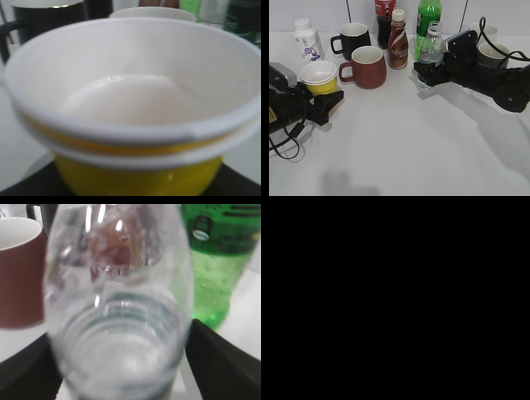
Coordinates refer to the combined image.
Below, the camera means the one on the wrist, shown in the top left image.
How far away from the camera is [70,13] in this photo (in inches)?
8.68

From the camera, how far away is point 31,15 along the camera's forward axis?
208 millimetres

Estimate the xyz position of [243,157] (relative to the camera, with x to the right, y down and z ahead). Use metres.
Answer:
(0.084, 0.049, 0.150)

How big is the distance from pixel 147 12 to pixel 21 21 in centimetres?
13.1

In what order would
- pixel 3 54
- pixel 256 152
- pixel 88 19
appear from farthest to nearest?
pixel 88 19, pixel 3 54, pixel 256 152

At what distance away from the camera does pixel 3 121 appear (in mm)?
182

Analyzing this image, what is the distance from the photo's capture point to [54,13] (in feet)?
0.691

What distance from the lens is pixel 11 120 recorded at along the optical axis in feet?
0.599

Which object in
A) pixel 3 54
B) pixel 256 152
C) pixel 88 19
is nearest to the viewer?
pixel 256 152

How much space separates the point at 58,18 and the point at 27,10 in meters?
0.030

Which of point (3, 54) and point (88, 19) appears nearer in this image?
point (3, 54)

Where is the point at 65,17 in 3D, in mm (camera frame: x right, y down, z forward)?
(-70, -80, 218)

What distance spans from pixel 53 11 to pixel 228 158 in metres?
0.209

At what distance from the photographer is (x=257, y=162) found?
146 millimetres

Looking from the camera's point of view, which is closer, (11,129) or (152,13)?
(11,129)

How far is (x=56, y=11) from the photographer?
0.690 feet

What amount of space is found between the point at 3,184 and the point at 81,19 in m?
0.179

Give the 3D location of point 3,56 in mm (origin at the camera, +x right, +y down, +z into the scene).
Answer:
(-129, -36, 206)

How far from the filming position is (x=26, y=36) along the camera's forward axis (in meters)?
0.216

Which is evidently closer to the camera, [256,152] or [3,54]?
[256,152]

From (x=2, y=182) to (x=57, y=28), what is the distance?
15.2 centimetres

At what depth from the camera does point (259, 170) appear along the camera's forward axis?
14.1 cm
